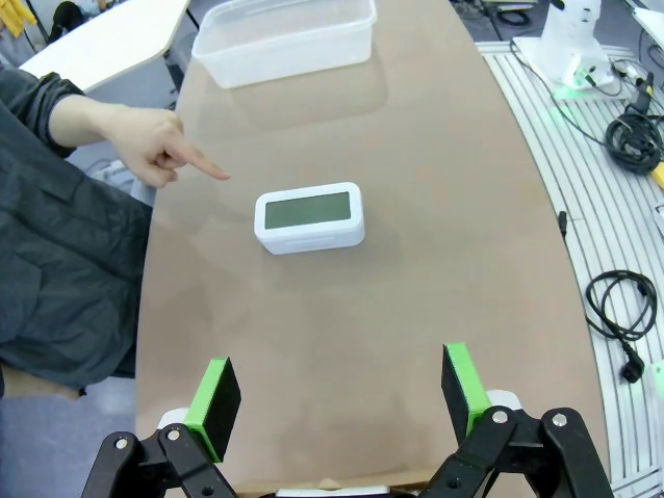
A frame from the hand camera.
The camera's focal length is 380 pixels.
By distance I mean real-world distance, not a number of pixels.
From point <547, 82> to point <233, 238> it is 76.6 cm.
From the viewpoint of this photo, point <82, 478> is 122.2 cm away.
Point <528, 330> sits 40.5 cm from the camera.
